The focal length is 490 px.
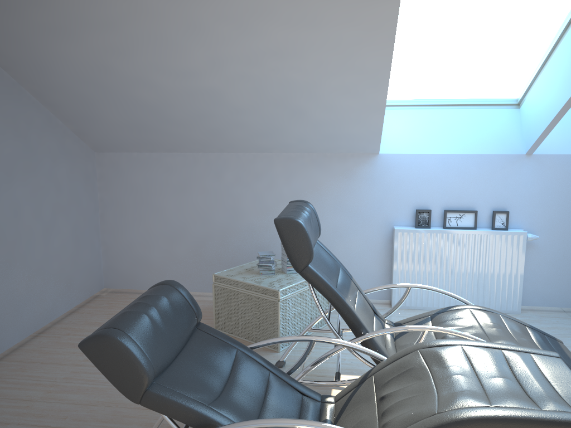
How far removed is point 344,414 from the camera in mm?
2349

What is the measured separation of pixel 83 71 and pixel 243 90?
1.20 metres

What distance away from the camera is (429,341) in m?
2.43

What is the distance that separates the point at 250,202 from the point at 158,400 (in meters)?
3.18

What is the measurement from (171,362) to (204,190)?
9.80ft

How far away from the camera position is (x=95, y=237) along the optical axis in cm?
515

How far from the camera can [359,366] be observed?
365 centimetres

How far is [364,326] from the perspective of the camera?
9.22 ft

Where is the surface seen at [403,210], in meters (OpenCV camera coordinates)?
(1.15, -0.03, 4.79)

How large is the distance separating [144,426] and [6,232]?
1.94 metres

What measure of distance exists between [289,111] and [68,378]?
2611 mm

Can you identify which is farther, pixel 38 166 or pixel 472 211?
pixel 472 211

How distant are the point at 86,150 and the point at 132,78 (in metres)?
1.49

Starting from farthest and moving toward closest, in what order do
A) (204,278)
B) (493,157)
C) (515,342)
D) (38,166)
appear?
(204,278) → (493,157) → (38,166) → (515,342)

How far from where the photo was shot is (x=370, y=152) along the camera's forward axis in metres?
4.72

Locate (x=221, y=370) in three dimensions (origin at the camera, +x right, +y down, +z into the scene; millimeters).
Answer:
(-301, 740, 2332)

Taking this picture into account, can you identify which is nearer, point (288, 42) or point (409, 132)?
point (288, 42)

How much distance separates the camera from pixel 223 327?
4.25m

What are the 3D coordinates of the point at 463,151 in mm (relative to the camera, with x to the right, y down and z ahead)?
(1671, -583, 4639)

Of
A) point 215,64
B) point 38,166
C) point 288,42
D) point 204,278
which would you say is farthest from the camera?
point 204,278

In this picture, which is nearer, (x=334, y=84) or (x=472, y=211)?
(x=334, y=84)

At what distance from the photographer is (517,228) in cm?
468

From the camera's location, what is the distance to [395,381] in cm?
228
